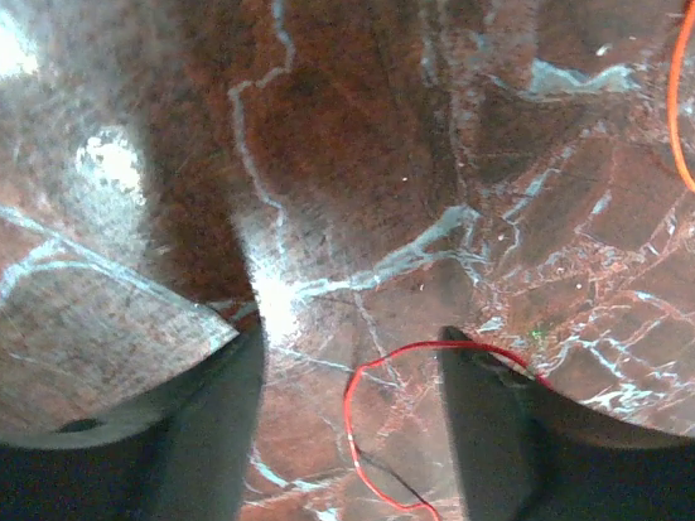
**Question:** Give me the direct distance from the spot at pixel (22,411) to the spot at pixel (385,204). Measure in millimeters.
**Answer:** about 126 millimeters

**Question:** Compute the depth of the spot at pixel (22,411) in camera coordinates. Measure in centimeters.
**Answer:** about 14.8 centimeters

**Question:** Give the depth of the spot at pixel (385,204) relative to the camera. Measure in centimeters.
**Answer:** about 13.2 centimeters

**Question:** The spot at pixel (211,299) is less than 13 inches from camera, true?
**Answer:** yes

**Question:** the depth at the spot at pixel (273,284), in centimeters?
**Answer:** about 13.9 centimeters

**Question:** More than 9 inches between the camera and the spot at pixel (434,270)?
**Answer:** no

